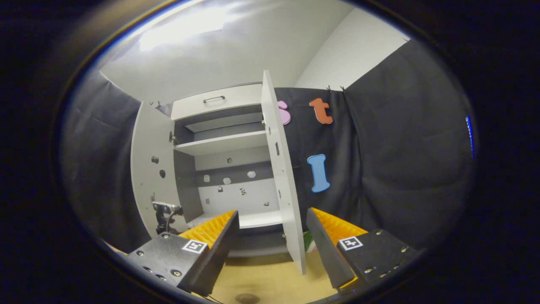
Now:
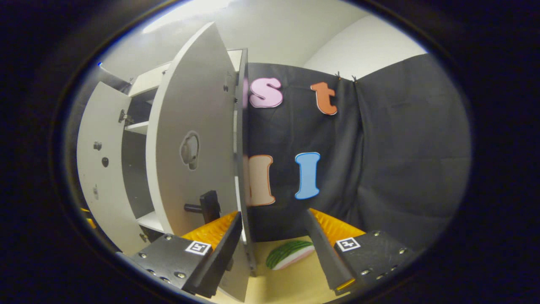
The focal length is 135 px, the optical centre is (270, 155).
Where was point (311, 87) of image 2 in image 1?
[310, 103]
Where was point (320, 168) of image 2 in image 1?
[327, 166]
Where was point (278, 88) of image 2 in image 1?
[286, 108]
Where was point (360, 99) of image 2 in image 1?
[350, 105]
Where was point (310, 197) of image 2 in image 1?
[323, 190]
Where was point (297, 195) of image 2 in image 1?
[313, 189]
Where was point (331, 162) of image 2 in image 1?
[335, 160]
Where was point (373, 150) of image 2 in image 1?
[367, 146]
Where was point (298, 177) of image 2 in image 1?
[311, 175]
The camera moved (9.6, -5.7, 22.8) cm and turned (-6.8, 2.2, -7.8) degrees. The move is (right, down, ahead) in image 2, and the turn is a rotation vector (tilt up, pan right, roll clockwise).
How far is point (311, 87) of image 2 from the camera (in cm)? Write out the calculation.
Match in image 1: (310, 103)
Lens distortion: too large to triangulate
Estimated depth ~ 78.3 cm
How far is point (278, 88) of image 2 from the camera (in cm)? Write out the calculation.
Match in image 1: (286, 108)
Lens distortion: too large to triangulate
Estimated depth ~ 73.8 cm
